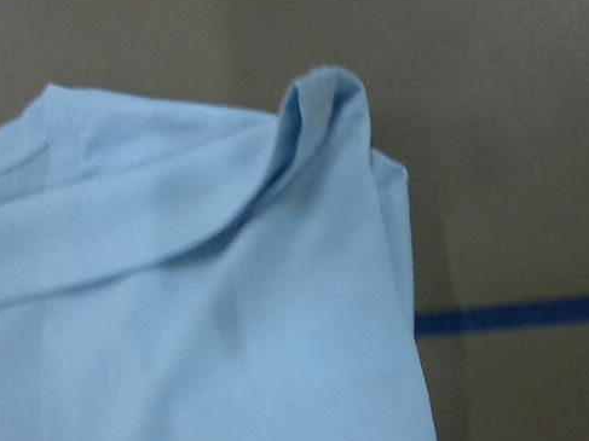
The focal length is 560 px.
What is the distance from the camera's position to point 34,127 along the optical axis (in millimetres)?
290

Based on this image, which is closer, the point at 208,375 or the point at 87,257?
the point at 208,375

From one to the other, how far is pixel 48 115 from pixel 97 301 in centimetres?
9.7

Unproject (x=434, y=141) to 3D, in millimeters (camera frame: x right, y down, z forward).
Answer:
(56, -31, 219)

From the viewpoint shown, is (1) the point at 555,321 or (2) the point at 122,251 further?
(2) the point at 122,251

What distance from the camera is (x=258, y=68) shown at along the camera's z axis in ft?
0.81

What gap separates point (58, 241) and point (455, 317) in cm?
19.0

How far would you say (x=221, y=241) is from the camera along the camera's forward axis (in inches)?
9.62

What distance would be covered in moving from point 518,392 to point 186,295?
0.14 meters

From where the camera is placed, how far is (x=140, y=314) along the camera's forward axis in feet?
0.85

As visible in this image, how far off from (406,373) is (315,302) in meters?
0.05

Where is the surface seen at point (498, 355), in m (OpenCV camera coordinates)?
(0.077, 0.051, 0.206)

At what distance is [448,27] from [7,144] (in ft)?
0.74

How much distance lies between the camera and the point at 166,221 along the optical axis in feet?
0.84

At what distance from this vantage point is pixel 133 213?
0.26 metres

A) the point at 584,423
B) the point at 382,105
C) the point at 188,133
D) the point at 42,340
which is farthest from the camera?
the point at 42,340

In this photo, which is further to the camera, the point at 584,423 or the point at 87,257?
the point at 87,257

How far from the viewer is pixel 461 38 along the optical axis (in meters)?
0.22

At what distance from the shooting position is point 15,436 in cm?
28.2

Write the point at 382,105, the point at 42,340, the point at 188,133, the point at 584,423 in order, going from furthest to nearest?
1. the point at 42,340
2. the point at 188,133
3. the point at 382,105
4. the point at 584,423

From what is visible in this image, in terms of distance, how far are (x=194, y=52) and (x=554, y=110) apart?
0.517 ft

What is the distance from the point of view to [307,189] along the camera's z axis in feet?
0.76

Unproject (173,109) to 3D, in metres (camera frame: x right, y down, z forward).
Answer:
(-0.055, -0.051, 0.258)
